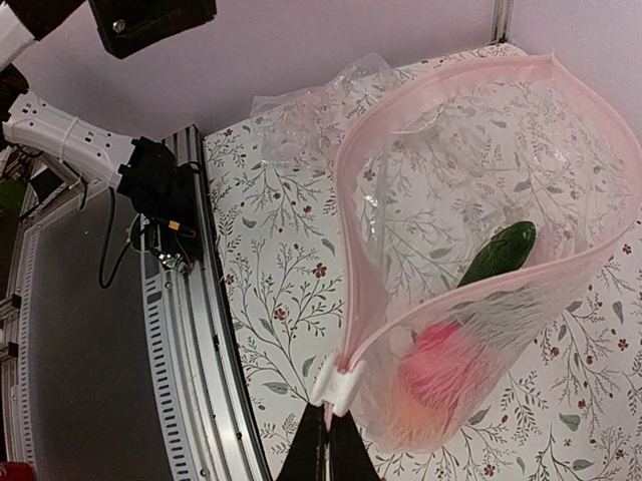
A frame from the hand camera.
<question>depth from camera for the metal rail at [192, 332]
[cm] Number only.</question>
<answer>43.8</answer>
